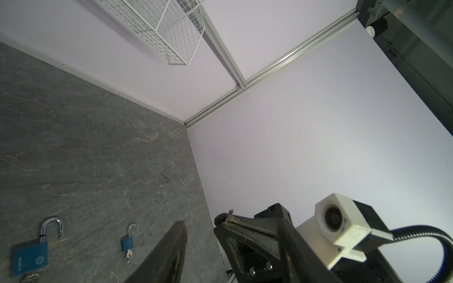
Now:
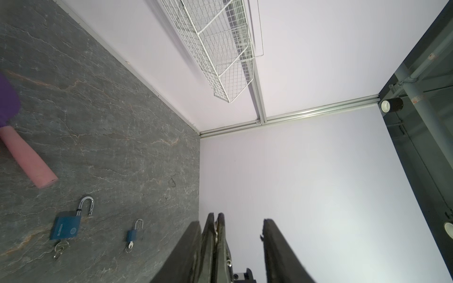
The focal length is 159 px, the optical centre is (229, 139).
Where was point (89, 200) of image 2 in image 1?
[55, 222]
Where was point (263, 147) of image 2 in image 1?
[251, 111]
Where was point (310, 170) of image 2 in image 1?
[306, 117]
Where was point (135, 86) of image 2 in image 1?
[82, 88]
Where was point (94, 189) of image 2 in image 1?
[59, 209]
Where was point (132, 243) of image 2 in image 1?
[130, 251]
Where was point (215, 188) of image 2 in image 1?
[216, 171]
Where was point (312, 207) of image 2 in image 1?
[318, 153]
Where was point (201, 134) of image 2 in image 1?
[186, 123]
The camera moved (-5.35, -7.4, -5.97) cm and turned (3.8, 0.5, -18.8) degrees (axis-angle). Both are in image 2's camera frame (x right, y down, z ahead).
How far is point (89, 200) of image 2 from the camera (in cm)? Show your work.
Same point in image 1: (55, 222)
Lens distortion: small, but non-square pixels can throw off triangulation
Estimated depth ≈ 34.8 cm
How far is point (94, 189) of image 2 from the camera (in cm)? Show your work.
Same point in image 1: (59, 209)
Lens distortion: small
With the camera's turn undone = (59, 209) rotated by (-3.8, -0.5, 18.8) degrees = (37, 161)
Shift in x = 37 - 94 = -57 px
Pixels from centre = 37 - 229 = -192 px
Depth = (focal length * move right - pixels from centre * move ahead) / shift = (159 * (-5.35) - (-192) * (-5.97)) / (-57) = (-850.65 - 1146.24) / (-57) = -1996.89 / (-57) = 35.0 cm
